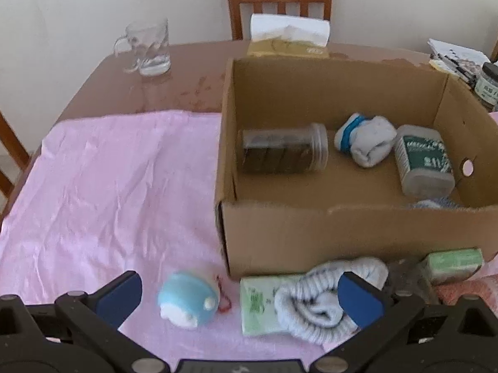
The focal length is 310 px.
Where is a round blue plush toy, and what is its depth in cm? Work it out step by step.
Pixel: (187, 298)
Opposite edges: (158, 289), (217, 311)
Apparent size = sqrt((217 - 158)^2 + (311 - 289)^2) = 63 px
Actual size: about 4.6 cm
Depth = focal length * actual size / apparent size = 310 * 4.6 / 63 = 22.6 cm
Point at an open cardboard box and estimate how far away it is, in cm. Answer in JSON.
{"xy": [369, 229], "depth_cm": 19.2}
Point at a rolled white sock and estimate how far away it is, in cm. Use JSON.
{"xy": [367, 139], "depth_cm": 32.4}
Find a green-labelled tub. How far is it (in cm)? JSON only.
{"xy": [426, 160], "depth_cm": 29.7}
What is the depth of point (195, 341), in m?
0.231
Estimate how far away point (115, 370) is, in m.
0.060
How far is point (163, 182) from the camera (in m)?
0.339
